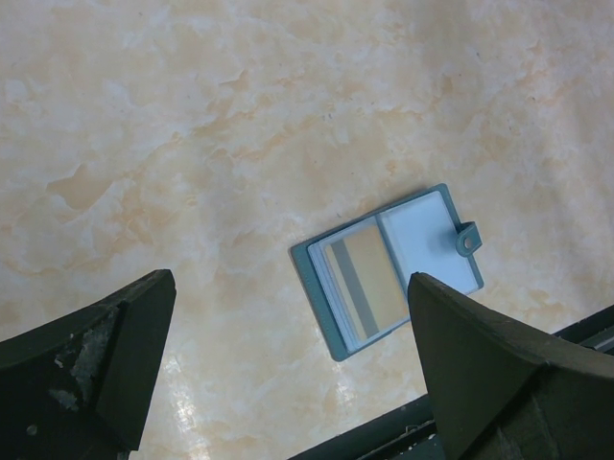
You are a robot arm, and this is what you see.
The photo places the point at column 535, row 46 at a depth of 47.5cm.
Of the pair the point at column 30, row 118 and the point at column 436, row 295, the one farther out is the point at column 30, row 118.
The estimated depth of the point at column 412, row 299 from the camera is 14.5cm.
The camera's distance to the point at column 155, row 254 comes out to 30.3cm.
Measured in 3D, the distance from the point at column 30, row 118 to the point at column 155, row 254 is 12.9cm.
The camera sees the point at column 400, row 430 at a depth of 37.0cm.
The point at column 212, row 426 is at a depth of 30.8cm.
